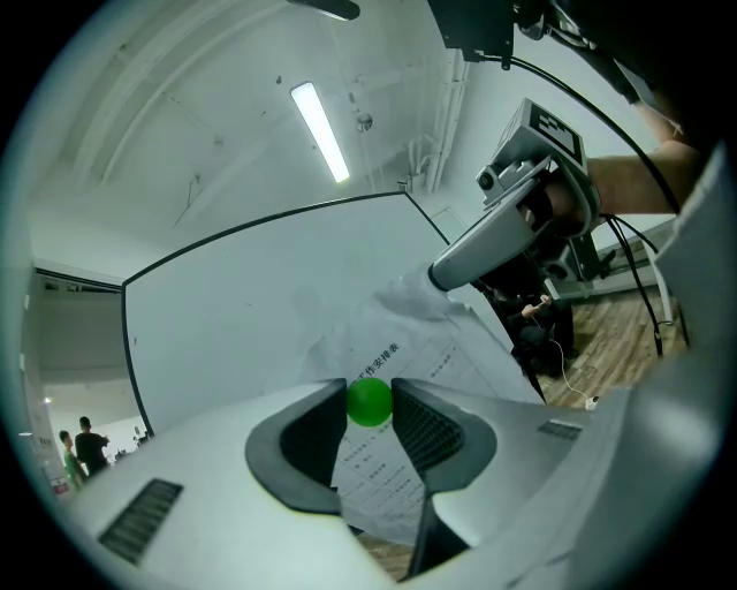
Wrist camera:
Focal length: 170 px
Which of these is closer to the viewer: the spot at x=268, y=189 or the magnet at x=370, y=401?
magnet at x=370, y=401
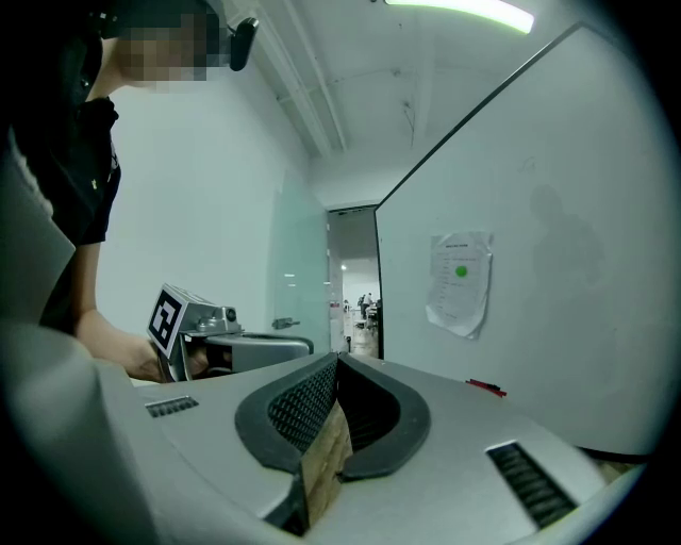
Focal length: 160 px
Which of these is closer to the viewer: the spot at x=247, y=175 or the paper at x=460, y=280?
paper at x=460, y=280
